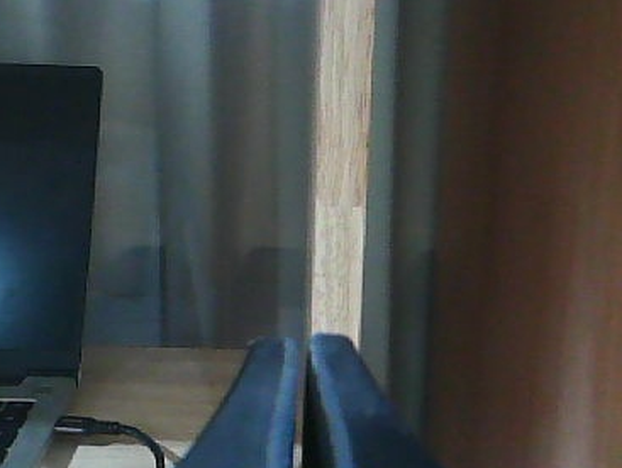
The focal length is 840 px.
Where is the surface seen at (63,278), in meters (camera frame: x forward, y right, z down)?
(0.555, -0.163, 0.030)

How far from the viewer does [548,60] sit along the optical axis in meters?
0.465

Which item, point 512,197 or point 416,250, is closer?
point 512,197

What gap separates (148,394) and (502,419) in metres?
0.234

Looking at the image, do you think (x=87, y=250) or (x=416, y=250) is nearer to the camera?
(x=87, y=250)

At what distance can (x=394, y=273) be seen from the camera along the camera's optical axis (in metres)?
0.712

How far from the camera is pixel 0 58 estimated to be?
0.627 m

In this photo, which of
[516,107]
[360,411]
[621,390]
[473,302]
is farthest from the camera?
[473,302]

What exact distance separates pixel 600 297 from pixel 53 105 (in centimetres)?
37.6

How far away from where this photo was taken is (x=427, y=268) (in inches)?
27.95

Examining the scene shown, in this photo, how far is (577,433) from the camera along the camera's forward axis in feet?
1.465

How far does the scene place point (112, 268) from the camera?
0.673 m

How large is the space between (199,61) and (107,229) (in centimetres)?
15.2

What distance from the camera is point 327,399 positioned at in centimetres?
9.8

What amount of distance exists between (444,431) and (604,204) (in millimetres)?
348

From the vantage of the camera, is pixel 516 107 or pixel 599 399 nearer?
pixel 599 399

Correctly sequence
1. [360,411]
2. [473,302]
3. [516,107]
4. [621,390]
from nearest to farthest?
[360,411] < [621,390] < [516,107] < [473,302]

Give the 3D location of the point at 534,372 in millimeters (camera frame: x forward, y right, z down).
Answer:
(497, 130, 80)

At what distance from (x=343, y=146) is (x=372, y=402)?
7.35 inches

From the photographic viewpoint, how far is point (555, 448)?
0.476 metres

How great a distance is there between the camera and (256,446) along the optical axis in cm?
8.7

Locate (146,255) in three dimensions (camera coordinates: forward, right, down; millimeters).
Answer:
(678, -133, 17)

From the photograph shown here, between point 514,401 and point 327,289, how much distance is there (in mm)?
285
